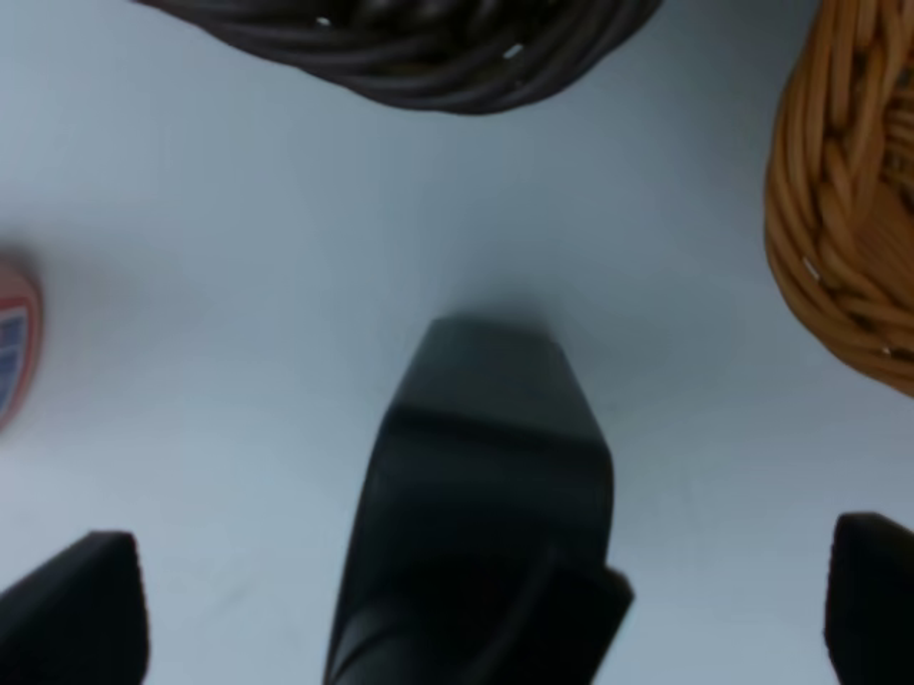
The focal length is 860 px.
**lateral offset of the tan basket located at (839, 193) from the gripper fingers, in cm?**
Right 6.4 cm

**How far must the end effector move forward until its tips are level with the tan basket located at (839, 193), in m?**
Roughly 0.054 m

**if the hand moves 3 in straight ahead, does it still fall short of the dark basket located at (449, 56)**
No

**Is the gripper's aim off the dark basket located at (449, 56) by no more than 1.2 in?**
No

